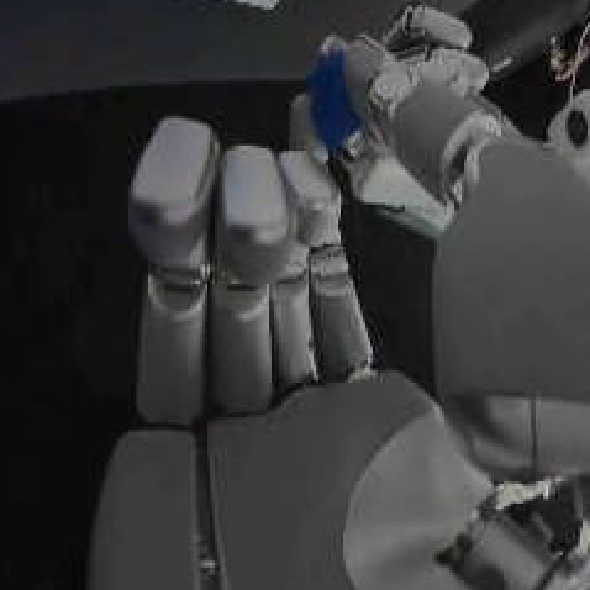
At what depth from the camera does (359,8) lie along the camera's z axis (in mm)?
370

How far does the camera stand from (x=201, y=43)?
307 millimetres

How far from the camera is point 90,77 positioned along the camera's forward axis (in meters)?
0.268

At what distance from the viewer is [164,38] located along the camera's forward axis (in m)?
0.269

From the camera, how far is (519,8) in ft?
3.090

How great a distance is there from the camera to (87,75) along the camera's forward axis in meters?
0.263

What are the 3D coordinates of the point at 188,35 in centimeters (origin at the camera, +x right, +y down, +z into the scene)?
(-11.7, -19.6, 28.5)

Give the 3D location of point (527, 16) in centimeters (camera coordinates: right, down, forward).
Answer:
(95.5, -90.9, 93.6)

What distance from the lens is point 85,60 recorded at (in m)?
0.240

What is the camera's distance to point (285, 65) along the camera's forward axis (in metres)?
0.460

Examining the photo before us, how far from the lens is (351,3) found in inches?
13.83

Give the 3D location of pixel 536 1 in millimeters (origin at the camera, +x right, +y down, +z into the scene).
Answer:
(973, -936, 872)
